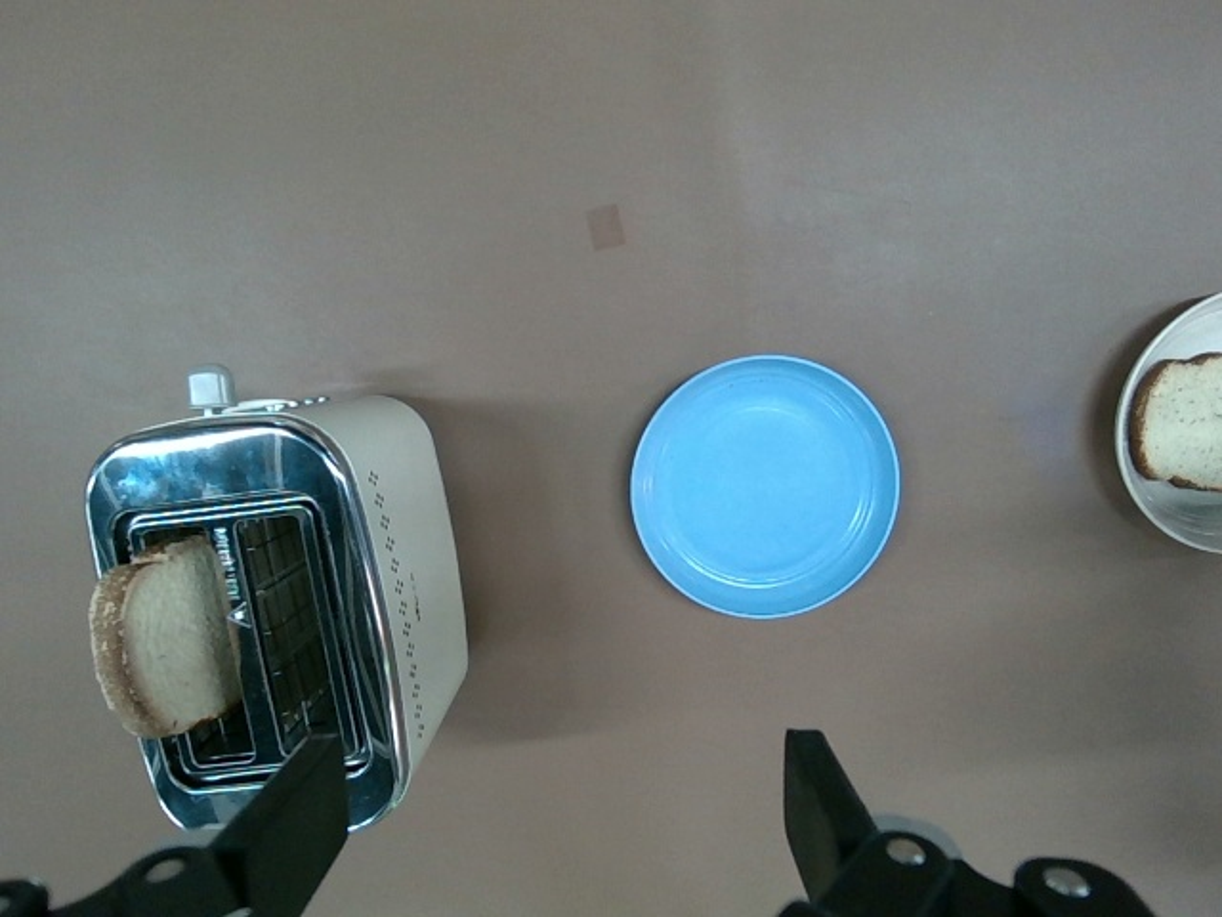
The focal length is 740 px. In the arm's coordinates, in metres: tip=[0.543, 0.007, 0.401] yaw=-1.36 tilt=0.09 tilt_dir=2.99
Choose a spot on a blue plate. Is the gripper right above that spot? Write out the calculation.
Blue plate: pixel (766, 469)
Spot straight below the gripper: (621, 454)
Error right in the image ~ 0.110 m
Error up in the image ~ -0.012 m
Image right, in the arm's axes = (cos(yaw), sin(yaw)) = (cos(-1.36), sin(-1.36)) = (0.209, -0.978)
Image up, in the arm's axes = (-sin(yaw), cos(yaw)) = (0.978, 0.209)
Move = error right * image right + error up * image up = 0.110 * (0.209, -0.978) + (-0.012) * (0.978, 0.209) = (0.011, -0.110) m
Goal = tip + move = (0.543, 0.007) + (0.011, -0.110) = (0.554, -0.103) m
Distance to move = sqrt(0.011**2 + (-0.110)**2) = 0.111 m
Lined up (within 0.02 m)? 0.111 >= 0.02, so no
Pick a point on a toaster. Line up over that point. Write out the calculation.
Toaster: pixel (316, 497)
Spot straight below the gripper: (621, 454)
Error right in the image ~ -0.157 m
Error up in the image ~ 0.009 m, ignoring height (the point only appears below the landing spot because of the viewpoint)
Image right, in the arm's axes = (cos(yaw), sin(yaw)) = (cos(-1.36), sin(-1.36)) = (0.209, -0.978)
Image up, in the arm's axes = (-sin(yaw), cos(yaw)) = (0.978, 0.209)
Move = error right * image right + error up * image up = -0.157 * (0.209, -0.978) + 0.009 * (0.978, 0.209) = (-0.024, 0.155) m
Goal = tip + move = (0.543, 0.007) + (-0.024, 0.155) = (0.519, 0.162) m
Distance to move = sqrt((-0.024)**2 + 0.155**2) = 0.157 m
Lined up before the move (within 0.02 m)? 0.157 >= 0.02, so no
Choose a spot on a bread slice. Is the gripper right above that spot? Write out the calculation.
Bread slice: pixel (159, 610)
Spot straight below the gripper: (621, 454)
Error right in the image ~ -0.233 m
Error up in the image ~ -0.044 m
Image right, in the arm's axes = (cos(yaw), sin(yaw)) = (cos(-1.36), sin(-1.36)) = (0.209, -0.978)
Image up, in the arm's axes = (-sin(yaw), cos(yaw)) = (0.978, 0.209)
Move = error right * image right + error up * image up = -0.233 * (0.209, -0.978) + (-0.044) * (0.978, 0.209) = (-0.092, 0.219) m
Goal = tip + move = (0.543, 0.007) + (-0.092, 0.219) = (0.451, 0.226) m
Distance to move = sqrt((-0.092)**2 + 0.219**2) = 0.238 m
Lined up (within 0.02 m)? 0.238 >= 0.02, so no
